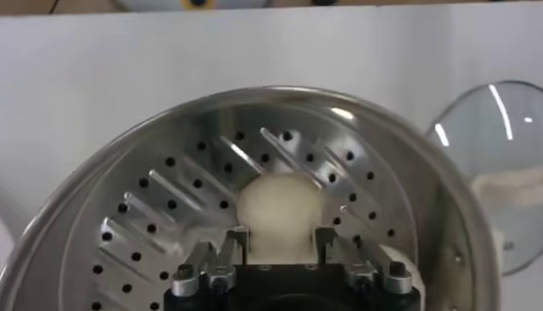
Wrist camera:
lens-to-cream-white baozi at 282,210 distance:
24 centimetres.
lens-to-perforated steel floor at 146,240 distance:
23 centimetres.
lens-to-point at 99,216 distance:
22 centimetres.
lens-to-point at 237,5 distance:
83 centimetres.
